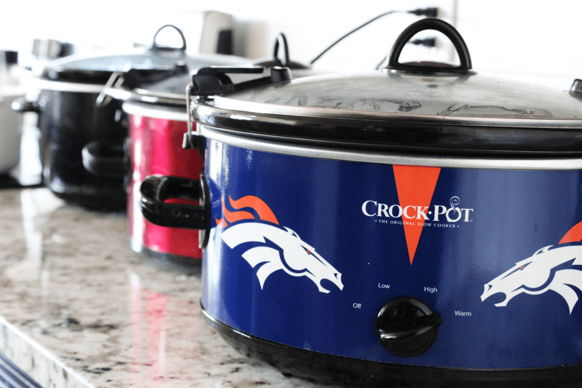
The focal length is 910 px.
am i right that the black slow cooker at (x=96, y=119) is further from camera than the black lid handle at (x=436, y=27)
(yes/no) yes
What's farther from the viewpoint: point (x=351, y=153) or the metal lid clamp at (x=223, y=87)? The metal lid clamp at (x=223, y=87) sits farther back.
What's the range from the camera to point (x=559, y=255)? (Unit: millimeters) That's 777 millimeters.
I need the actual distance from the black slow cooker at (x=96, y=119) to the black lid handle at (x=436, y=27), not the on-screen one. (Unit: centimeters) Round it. Somewhere around 67 centimeters.
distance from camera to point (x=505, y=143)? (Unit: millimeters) Looks like 742 millimeters.
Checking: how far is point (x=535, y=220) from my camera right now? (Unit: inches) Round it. Close to 30 inches.
